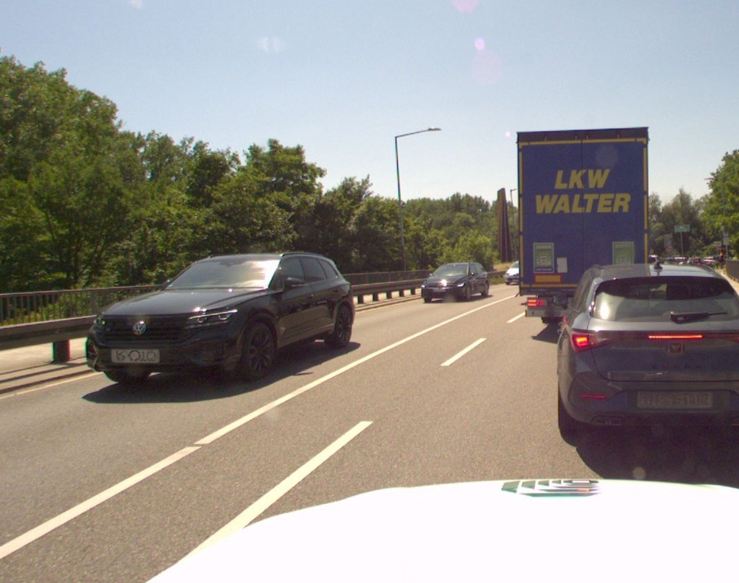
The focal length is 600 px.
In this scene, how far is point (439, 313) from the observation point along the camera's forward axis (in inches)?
694

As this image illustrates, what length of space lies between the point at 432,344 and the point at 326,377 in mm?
3041

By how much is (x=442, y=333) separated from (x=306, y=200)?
69.7 feet

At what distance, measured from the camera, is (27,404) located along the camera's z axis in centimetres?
830

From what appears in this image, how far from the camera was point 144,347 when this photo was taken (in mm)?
8477

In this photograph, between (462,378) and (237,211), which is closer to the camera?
(462,378)

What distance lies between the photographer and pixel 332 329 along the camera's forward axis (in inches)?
436

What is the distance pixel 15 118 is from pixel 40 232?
29385mm

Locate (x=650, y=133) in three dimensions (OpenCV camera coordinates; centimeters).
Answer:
(521, -291, 1009)

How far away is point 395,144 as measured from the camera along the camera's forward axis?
33.4m

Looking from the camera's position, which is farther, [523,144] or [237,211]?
[237,211]

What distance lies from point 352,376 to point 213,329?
1807mm

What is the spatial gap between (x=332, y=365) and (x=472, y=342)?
9.40 feet

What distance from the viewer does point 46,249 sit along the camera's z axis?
42114 mm

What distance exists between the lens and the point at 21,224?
44710 millimetres

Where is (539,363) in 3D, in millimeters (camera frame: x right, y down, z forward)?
(2462, 1047, 8374)

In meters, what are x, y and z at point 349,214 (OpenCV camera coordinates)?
(-0.85, -4.54, 37.29)

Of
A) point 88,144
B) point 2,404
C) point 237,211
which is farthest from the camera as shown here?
point 88,144

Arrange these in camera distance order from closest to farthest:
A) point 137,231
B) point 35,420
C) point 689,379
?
point 689,379 → point 35,420 → point 137,231

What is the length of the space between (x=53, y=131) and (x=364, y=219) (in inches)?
1807

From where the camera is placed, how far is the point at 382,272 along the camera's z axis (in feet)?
119

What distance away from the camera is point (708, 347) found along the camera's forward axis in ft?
12.6

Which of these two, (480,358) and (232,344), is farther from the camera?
(480,358)
